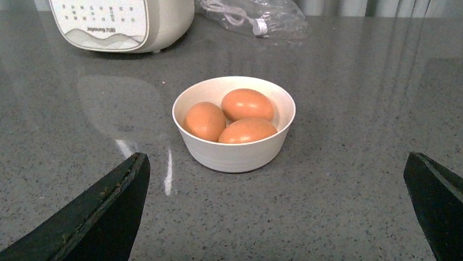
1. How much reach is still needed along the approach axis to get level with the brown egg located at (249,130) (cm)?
14.8 cm
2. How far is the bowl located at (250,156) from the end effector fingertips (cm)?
17.3 cm
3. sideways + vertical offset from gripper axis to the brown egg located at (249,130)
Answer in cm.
0.5 cm to the left / 10.0 cm down
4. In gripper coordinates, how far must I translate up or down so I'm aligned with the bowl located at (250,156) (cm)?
11.4 cm down
